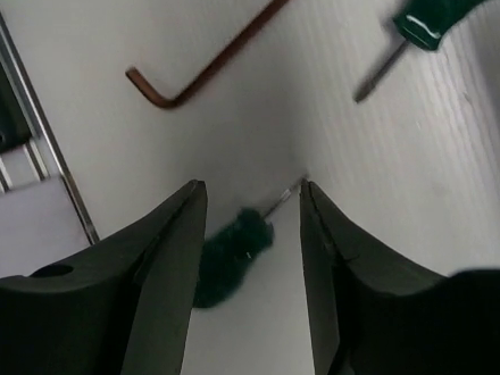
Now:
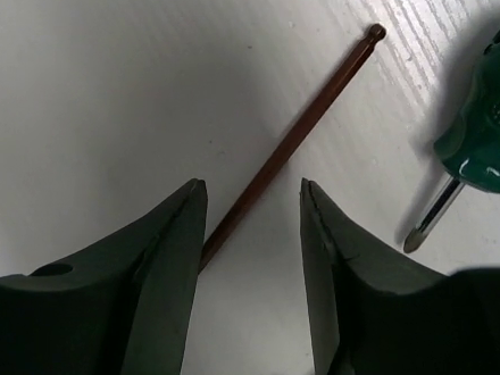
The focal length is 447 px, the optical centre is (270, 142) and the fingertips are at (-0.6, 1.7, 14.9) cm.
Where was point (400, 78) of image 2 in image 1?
out of view
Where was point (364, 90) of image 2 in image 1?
out of view
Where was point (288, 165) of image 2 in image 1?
[280, 15]
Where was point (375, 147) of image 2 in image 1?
[350, 12]
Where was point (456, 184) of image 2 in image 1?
[404, 46]
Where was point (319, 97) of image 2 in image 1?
out of view
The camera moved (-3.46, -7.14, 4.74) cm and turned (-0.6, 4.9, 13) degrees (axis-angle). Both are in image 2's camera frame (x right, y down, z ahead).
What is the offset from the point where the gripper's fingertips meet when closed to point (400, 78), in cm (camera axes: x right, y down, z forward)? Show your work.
Match in image 1: out of view, so can't triangulate
Estimated depth ≈ 16.1 cm
Right of the camera = (x - centre x) * depth / focal length = (400 - 270) * 16.1 / 447 = 4.7 cm
Down from the camera = (y - centre y) * depth / focal length = (78 - 142) * 16.1 / 447 = -2.3 cm
From the fingertips = (right, down, depth) - fingertips = (4.7, -2.3, 16.1) - (-0.6, 1.7, 14.9) = (5.3, -4.0, 1.2) cm
Would closing now pinch that exact spot? no
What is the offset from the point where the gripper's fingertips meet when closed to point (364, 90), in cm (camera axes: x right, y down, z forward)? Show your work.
Match in image 1: out of view, so can't triangulate
Estimated depth ≈ 16.2 cm
Right of the camera = (x - centre x) * depth / focal length = (364 - 270) * 16.2 / 447 = 3.4 cm
Down from the camera = (y - centre y) * depth / focal length = (90 - 142) * 16.2 / 447 = -1.9 cm
From the fingertips = (right, down, depth) - fingertips = (3.4, -1.9, 16.2) - (-0.6, 1.7, 14.9) = (4.0, -3.6, 1.3) cm
Would closing now pinch that exact spot? no
